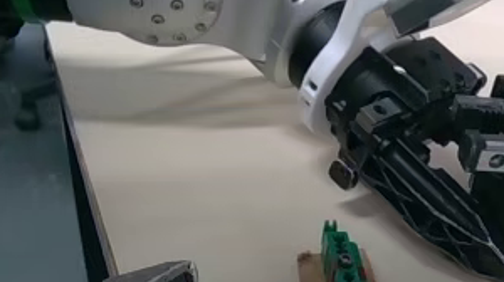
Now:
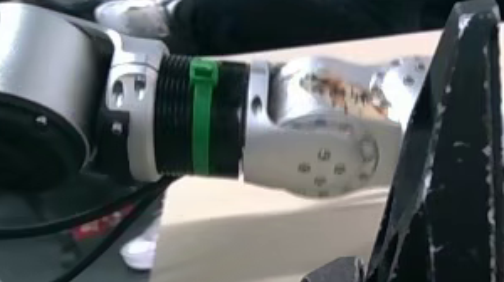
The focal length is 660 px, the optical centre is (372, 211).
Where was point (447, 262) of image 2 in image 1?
moved
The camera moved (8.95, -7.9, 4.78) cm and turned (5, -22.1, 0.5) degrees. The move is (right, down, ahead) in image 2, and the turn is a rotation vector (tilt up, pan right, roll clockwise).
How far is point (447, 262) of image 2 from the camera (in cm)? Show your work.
Same point in image 1: it moved, so can't triangulate
Depth by eye: about 6.9 cm
